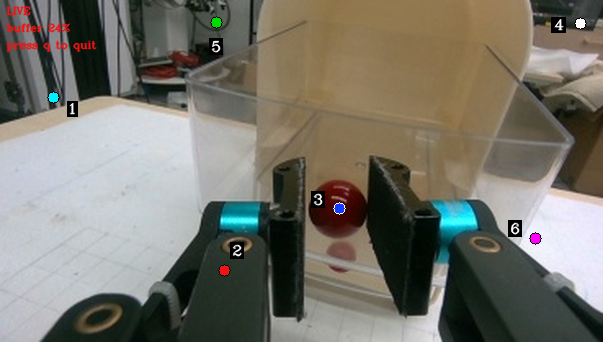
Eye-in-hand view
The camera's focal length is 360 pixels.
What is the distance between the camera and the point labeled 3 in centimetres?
10.2 cm
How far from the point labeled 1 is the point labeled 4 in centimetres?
192.4 cm
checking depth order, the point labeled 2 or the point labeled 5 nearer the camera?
The point labeled 2
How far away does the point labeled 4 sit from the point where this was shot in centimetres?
139.7 cm
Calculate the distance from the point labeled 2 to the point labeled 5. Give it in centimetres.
347.1 cm
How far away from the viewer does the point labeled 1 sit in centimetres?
109.0 cm
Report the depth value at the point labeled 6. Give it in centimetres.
33.7 cm
